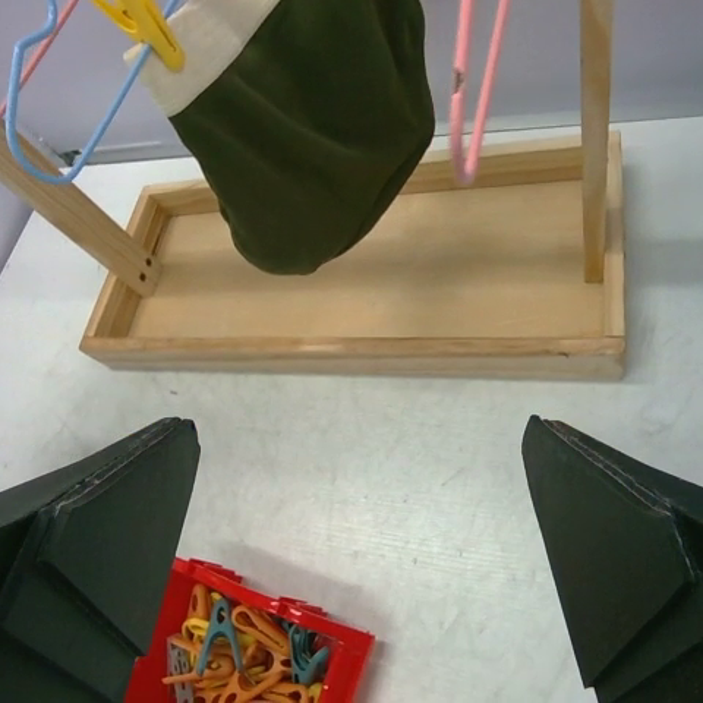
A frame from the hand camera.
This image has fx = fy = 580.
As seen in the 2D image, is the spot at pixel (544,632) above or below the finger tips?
Below

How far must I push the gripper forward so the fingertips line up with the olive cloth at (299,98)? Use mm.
302 mm

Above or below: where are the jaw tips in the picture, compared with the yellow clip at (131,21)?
Below

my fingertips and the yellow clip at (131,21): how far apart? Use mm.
252 mm

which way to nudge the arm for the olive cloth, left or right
Left

